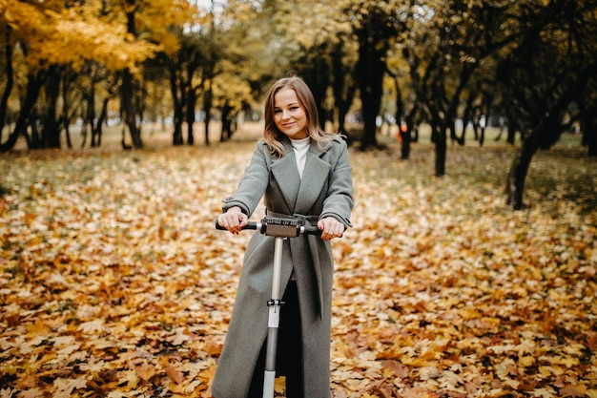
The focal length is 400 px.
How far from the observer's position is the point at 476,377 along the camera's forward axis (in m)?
3.28

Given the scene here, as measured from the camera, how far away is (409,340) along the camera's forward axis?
12.7 feet

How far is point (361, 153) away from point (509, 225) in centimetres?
1116

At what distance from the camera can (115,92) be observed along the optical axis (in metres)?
22.1

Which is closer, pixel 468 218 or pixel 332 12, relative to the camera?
pixel 468 218

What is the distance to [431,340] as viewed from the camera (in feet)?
12.7

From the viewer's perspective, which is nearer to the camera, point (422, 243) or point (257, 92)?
point (422, 243)

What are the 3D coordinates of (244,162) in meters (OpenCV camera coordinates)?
(-2.04, -1.37, 15.02)

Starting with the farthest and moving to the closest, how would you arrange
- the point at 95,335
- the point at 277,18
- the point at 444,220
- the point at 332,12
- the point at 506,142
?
the point at 506,142, the point at 277,18, the point at 332,12, the point at 444,220, the point at 95,335

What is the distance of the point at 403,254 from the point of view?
6.21 m

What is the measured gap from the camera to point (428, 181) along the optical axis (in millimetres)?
11633

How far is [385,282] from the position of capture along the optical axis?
5254 millimetres

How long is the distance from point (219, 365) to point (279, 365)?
403mm

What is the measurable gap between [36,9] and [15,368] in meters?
11.0

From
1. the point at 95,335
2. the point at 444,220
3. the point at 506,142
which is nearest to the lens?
the point at 95,335

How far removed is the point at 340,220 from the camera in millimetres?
2047

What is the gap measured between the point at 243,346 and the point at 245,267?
1.52ft

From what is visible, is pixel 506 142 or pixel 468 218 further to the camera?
pixel 506 142

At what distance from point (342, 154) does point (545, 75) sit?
16.3 metres

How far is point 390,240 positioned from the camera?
22.2 feet

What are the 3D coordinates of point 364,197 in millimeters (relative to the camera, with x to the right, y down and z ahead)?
(1635, -47, 9766)

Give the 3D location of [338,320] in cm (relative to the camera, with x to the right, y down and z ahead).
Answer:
(43, 132, 431)

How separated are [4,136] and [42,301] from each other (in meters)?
35.7
